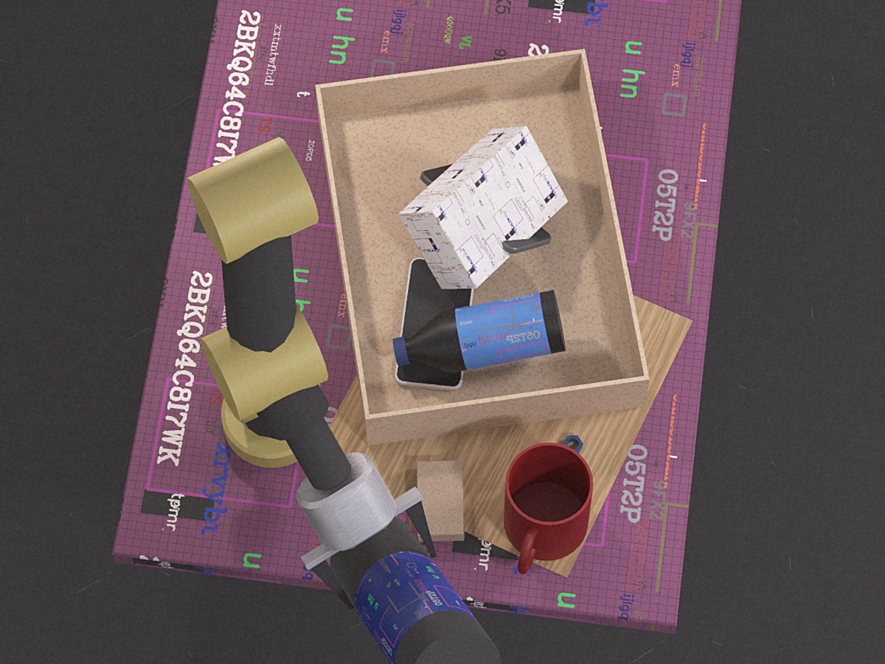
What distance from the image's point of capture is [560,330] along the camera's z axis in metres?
2.949

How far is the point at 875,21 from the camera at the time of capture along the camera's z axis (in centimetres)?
389.5

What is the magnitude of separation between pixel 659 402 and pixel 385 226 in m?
0.362

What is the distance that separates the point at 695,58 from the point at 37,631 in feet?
3.675

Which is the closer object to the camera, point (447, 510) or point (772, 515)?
point (447, 510)

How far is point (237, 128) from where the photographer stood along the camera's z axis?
3.132 metres

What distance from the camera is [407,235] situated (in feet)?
10.081

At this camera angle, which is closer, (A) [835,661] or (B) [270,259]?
(B) [270,259]

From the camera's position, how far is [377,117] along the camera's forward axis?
10.275ft

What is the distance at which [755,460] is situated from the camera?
363.2 centimetres

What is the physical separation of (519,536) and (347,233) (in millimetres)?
414

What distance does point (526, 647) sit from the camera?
11.584 feet

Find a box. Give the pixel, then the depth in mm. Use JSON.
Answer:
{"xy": [442, 498], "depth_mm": 2930}

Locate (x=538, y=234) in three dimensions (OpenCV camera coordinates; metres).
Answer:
(0.103, -0.105, 3.019)

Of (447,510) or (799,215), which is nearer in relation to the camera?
(447,510)

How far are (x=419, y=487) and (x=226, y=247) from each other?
622mm

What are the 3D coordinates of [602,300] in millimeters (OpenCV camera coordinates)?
(174, -34, 3040)

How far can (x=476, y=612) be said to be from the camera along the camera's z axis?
11.645 ft
